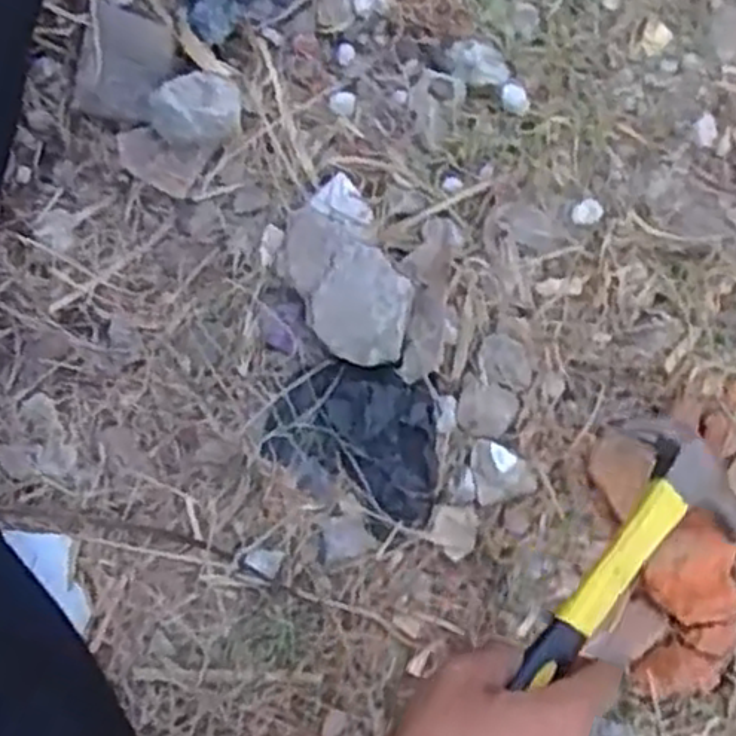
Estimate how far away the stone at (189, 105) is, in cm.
60.6
